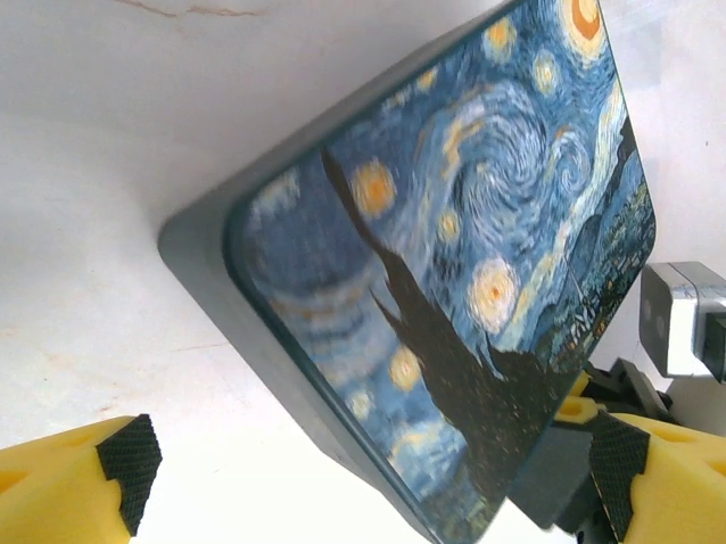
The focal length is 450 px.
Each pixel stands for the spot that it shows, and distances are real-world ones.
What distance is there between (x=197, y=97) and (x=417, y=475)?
14.3 centimetres

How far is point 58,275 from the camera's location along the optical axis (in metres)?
0.135

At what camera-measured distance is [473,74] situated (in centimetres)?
12.7

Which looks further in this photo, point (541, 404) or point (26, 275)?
point (541, 404)

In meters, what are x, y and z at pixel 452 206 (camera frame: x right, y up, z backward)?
(0.025, 0.018, -0.126)

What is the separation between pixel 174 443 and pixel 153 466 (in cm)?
6.9

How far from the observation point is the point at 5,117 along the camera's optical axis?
0.415 ft

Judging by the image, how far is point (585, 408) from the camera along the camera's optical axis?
0.638ft

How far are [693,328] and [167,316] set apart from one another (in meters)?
0.204

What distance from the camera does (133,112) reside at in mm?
145

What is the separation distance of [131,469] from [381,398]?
58mm

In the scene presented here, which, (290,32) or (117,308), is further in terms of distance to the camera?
(290,32)

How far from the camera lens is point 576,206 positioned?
0.538 ft

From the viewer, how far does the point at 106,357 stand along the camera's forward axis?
14.4 centimetres

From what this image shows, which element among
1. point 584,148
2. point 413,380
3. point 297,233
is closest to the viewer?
point 297,233

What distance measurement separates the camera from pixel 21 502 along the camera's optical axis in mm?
61

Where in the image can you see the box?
(454, 227)

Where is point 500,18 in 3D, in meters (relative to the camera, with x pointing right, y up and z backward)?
(0.042, 0.077, -0.134)
